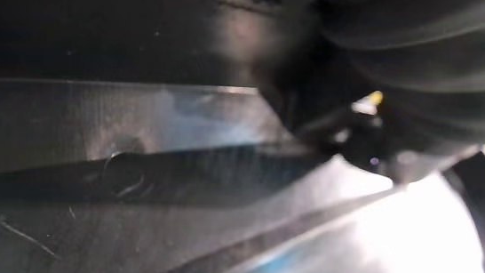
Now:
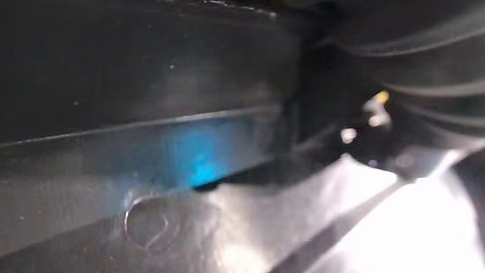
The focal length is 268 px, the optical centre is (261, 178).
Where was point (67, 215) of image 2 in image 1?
moved
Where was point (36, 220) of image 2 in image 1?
moved
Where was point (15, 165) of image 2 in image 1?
moved
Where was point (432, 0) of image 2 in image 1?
on the gripper
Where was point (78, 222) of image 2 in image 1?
moved
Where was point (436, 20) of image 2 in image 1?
on the gripper
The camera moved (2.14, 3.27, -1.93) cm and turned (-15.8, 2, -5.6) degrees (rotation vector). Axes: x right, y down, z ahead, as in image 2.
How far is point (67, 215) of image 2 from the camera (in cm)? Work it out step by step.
In image 1: it moved, so can't triangulate
Depth by eye ~ 7.2 cm
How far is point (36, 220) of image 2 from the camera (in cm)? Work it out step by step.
In image 1: it moved, so can't triangulate
Depth by eye ~ 6.7 cm
